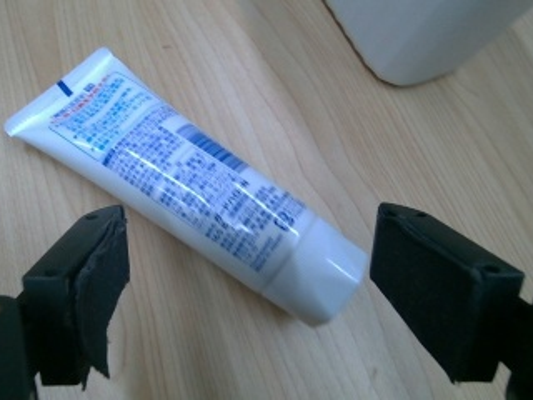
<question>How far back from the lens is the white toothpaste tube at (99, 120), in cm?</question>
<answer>Its depth is about 15.4 cm.</answer>
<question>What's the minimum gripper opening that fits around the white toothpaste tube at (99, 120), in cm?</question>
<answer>Probably around 3.9 cm.</answer>
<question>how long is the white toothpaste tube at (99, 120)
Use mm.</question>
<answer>Probably 155 mm.</answer>
